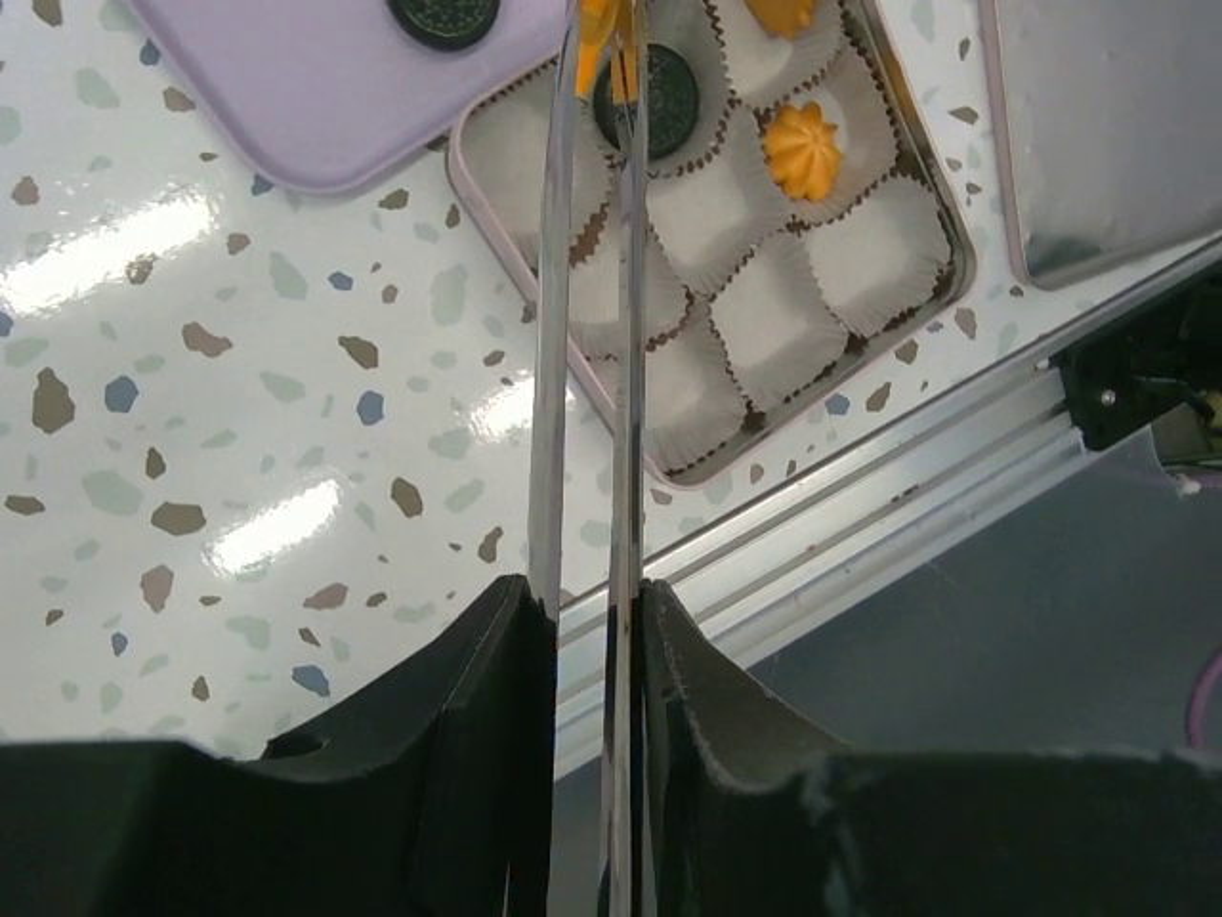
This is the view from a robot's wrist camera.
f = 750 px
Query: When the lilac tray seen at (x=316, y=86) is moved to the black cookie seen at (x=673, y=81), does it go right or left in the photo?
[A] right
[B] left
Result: A
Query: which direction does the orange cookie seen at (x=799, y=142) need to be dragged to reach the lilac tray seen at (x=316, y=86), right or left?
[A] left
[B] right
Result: A
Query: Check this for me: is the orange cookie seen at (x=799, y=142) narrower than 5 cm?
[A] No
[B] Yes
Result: B
